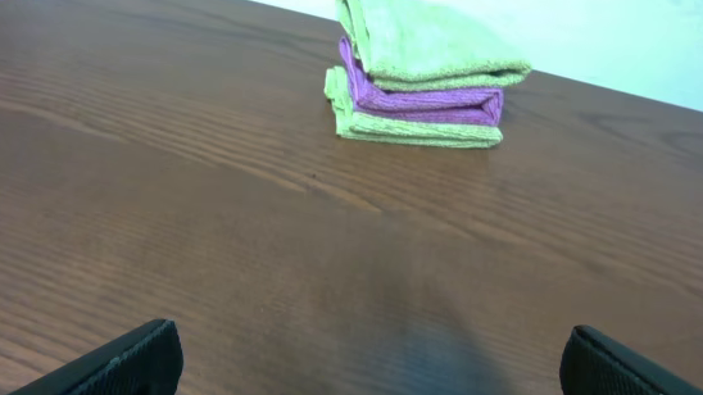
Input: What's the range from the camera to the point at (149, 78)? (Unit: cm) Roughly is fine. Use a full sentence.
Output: The range from the camera to the point at (149, 78) is 42cm.
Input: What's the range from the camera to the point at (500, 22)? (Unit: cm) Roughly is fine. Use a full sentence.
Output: The range from the camera to the point at (500, 22) is 55cm.
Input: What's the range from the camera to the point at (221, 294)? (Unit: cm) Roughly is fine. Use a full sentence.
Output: The range from the camera to the point at (221, 294) is 26cm.
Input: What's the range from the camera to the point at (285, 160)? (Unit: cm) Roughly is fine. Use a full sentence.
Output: The range from the camera to the point at (285, 160) is 36cm.
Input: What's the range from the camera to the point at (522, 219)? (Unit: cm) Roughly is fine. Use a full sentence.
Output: The range from the camera to the point at (522, 219) is 34cm.
